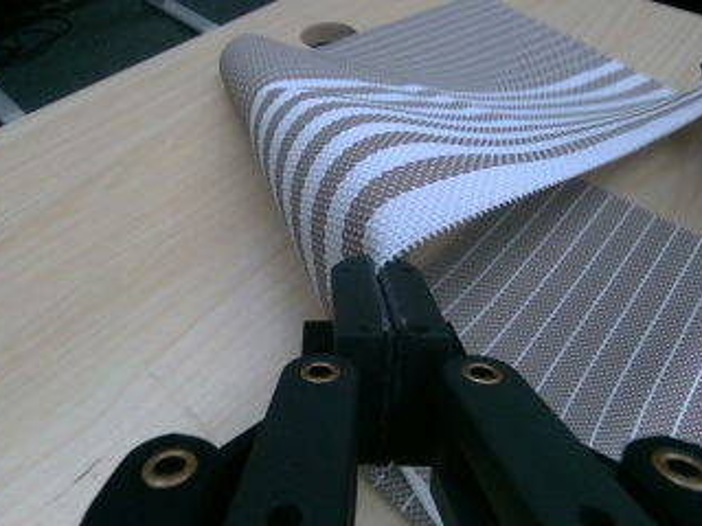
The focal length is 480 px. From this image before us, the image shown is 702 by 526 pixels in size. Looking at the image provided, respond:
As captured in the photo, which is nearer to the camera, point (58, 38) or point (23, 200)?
point (23, 200)

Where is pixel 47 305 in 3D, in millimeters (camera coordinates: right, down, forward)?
(-156, 22, 236)

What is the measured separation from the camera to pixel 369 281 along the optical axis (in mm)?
108

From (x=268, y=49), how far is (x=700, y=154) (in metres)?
0.292

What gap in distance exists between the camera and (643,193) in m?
0.295

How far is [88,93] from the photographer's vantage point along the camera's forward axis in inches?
13.93

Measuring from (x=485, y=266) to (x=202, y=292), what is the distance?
14.9cm

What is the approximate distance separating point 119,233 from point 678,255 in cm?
31.0

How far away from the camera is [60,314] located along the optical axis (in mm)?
233

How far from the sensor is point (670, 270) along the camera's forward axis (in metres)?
0.256

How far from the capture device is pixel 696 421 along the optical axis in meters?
0.205

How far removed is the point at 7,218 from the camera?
0.274 meters

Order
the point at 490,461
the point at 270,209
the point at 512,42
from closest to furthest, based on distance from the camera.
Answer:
the point at 490,461
the point at 270,209
the point at 512,42

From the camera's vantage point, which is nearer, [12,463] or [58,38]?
[12,463]

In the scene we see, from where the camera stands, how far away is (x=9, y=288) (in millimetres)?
243

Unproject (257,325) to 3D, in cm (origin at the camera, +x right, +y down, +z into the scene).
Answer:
(-4.6, 3.1, 23.1)

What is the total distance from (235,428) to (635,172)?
0.927ft

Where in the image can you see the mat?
(435, 174)
